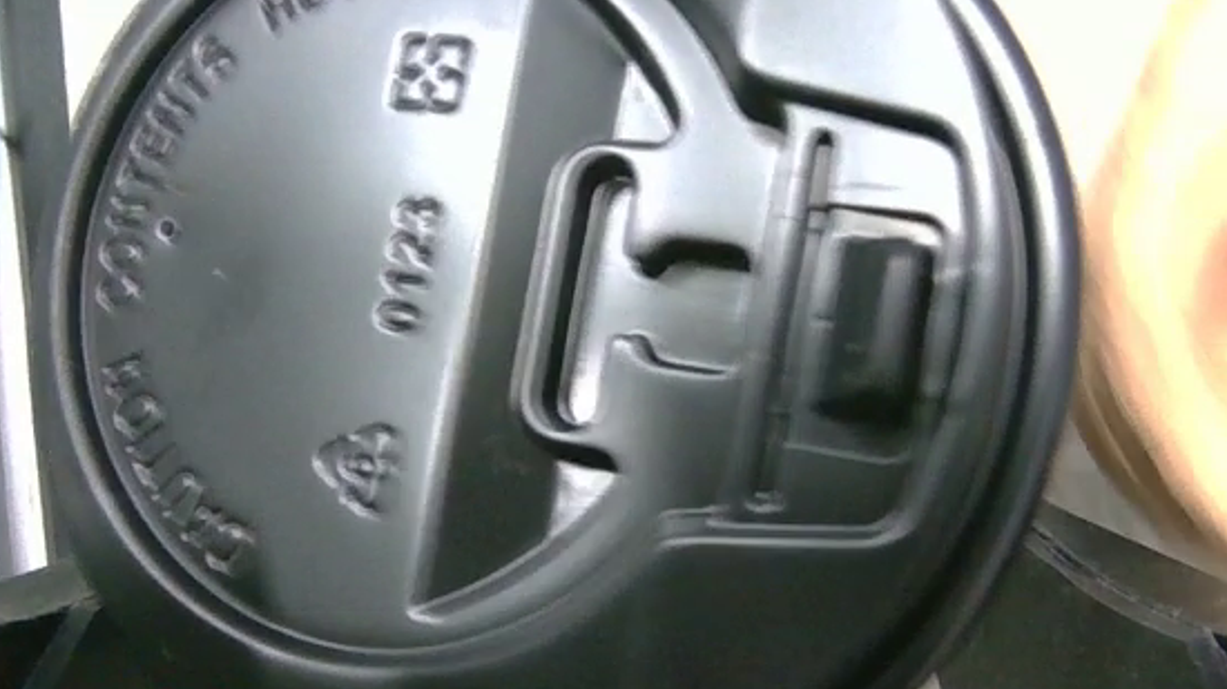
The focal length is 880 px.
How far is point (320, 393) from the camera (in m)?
0.069
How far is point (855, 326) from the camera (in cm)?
6.2
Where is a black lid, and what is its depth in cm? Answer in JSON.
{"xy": [565, 275], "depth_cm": 6.7}
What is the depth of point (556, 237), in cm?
6.7
